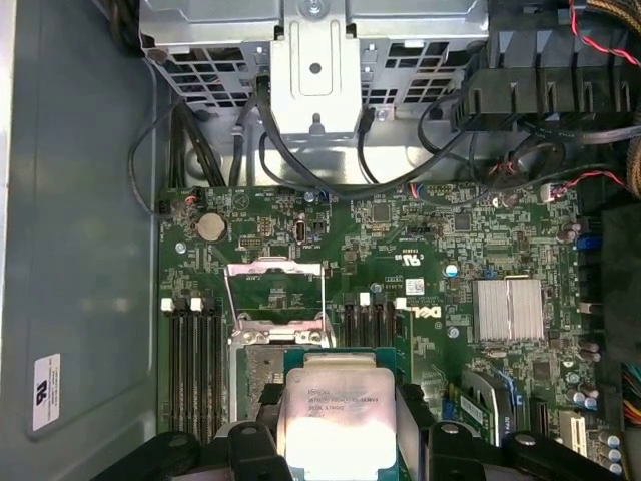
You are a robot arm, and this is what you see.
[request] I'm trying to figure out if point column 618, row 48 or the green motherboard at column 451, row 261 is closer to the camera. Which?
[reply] Point column 618, row 48
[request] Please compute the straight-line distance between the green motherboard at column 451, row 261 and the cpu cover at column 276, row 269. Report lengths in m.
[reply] 0.125 m
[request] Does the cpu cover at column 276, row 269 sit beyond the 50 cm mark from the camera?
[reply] No
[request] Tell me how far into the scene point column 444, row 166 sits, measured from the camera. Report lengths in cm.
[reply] 30.2 cm
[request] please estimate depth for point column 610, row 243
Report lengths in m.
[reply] 0.250 m
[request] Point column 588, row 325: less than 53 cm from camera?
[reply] Yes
